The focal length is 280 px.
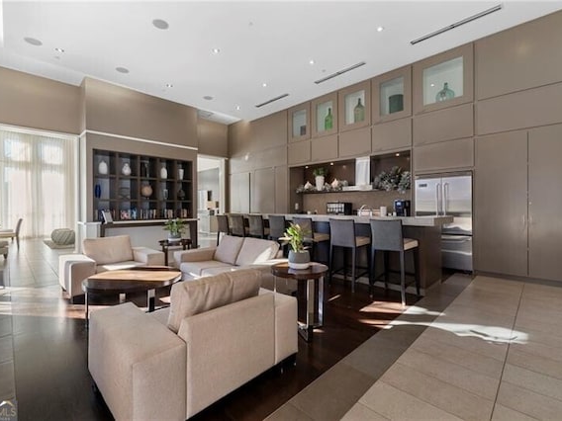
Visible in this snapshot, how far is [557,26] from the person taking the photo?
4127mm

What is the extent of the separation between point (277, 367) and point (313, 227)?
317 cm

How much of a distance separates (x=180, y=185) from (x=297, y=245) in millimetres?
5809

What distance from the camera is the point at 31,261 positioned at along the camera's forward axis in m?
6.12

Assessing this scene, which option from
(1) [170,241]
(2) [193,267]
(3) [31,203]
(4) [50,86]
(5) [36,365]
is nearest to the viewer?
(5) [36,365]

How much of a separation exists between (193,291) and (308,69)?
5138 mm

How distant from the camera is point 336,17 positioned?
3.96 m

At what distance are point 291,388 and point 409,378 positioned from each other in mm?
863

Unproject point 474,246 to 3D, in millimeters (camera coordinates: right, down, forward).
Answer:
(3269, 610, 4899)

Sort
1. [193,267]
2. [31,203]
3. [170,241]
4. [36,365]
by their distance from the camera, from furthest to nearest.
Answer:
1. [31,203]
2. [170,241]
3. [193,267]
4. [36,365]

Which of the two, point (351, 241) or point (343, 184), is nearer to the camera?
point (351, 241)

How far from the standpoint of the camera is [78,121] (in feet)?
21.0

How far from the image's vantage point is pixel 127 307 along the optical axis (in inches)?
76.3

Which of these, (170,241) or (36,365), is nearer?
(36,365)

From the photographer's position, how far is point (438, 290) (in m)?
4.15

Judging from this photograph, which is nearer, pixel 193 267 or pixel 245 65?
pixel 193 267

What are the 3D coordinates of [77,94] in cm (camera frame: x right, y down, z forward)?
(-473, -271, 642)

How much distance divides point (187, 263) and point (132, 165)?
4.26 metres

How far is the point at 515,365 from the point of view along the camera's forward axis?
226 cm

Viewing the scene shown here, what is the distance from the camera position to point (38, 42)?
4390 millimetres

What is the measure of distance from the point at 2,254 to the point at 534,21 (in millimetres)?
10929

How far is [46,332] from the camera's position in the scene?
269cm

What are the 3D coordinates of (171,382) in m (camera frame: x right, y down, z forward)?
(-0.57, 0.90, 1.46)
